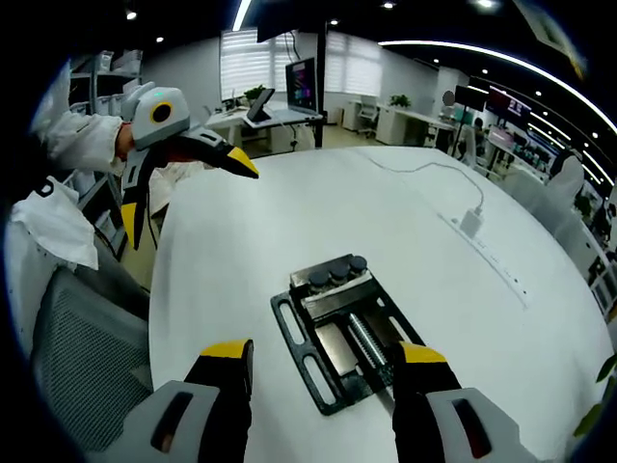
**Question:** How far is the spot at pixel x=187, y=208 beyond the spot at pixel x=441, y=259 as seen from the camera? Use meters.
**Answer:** Approximately 0.082 metres

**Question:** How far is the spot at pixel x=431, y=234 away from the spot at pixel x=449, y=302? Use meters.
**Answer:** Approximately 0.149 metres

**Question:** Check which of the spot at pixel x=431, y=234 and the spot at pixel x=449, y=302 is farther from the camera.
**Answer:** The spot at pixel x=431, y=234

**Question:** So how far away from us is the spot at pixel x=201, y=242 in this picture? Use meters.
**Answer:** Approximately 0.306 metres

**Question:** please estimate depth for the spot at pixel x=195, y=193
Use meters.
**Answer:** Approximately 0.430 metres

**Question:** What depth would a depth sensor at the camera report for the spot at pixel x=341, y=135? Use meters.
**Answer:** Approximately 3.665 metres

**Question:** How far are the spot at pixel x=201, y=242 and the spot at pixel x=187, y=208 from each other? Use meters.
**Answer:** Approximately 0.141 metres

